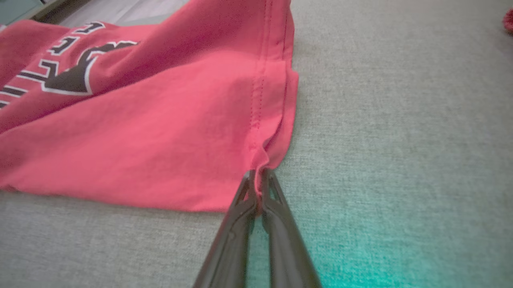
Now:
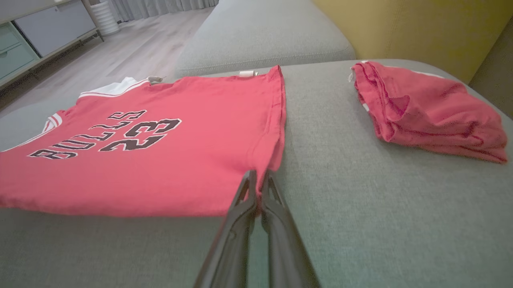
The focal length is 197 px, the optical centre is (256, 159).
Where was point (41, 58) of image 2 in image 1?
[44, 4]
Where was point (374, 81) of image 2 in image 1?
out of view
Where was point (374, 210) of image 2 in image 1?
out of view
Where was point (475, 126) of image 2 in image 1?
out of view
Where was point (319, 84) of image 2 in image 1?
[428, 16]
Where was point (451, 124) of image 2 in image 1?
out of view
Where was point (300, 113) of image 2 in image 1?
[411, 65]
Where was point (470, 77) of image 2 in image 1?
out of view
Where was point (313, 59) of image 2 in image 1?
out of view
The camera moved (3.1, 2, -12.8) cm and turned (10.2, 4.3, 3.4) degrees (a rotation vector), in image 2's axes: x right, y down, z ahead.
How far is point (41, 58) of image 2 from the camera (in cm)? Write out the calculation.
Same point in image 1: (44, 4)
Lens distortion: too large to triangulate
Depth by eye ≈ 169.8 cm
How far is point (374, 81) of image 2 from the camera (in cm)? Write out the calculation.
Same point in image 1: out of view, so can't triangulate
Depth by eye ≈ 24.0 cm
